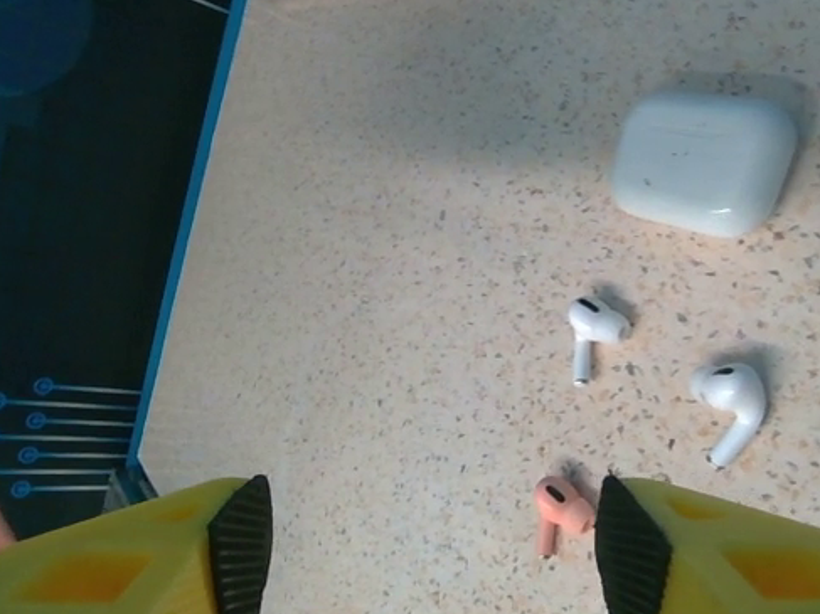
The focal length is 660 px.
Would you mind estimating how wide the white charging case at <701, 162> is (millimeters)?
54 mm
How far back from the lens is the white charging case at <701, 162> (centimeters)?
It's about 20.6 cm away.
